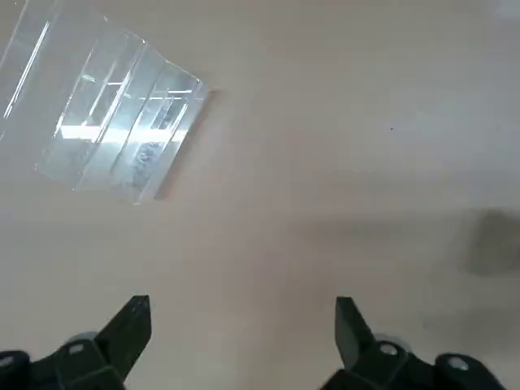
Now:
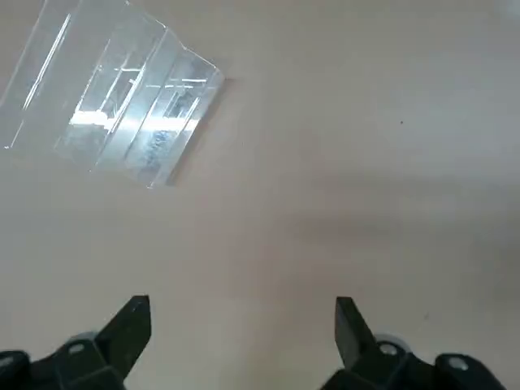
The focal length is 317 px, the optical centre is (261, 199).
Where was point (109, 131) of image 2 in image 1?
[94, 143]
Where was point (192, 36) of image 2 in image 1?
[175, 47]
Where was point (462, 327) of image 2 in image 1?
[461, 333]
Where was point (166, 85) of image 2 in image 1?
[150, 97]
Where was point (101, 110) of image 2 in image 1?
[85, 124]
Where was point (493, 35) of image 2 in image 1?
[478, 37]
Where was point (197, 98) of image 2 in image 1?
[184, 109]
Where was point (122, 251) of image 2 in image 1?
[111, 267]
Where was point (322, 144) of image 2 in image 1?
[311, 151]
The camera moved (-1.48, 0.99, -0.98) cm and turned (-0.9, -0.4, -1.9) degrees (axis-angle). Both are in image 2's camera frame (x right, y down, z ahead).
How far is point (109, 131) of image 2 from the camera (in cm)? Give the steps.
Match in image 1: (94, 143)
Lens distortion: small
Corrected for the turn = (94, 143) rotated by (0.9, 0.4, 1.9) degrees = (98, 133)
Disparity in x = 98 - 109 = -11 px
Pixels from centre = 98 - 261 = -163 px
Depth = (focal length * move right - pixels from centre * move ahead) / disparity = (317 * (-1.48) - (-163) * (-0.98)) / (-11) = (-469.16 - 159.74) / (-11) = -628.9 / (-11) = 57.2 cm
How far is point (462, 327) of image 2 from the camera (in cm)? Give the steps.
Match in image 1: (461, 333)
Lens distortion: small
Corrected for the turn = (461, 333) rotated by (0.9, 0.4, 1.9) degrees = (458, 334)
Disparity in y = 334 - 327 = 7 px, too small to triangulate
Depth by eye ~ 63.9 cm
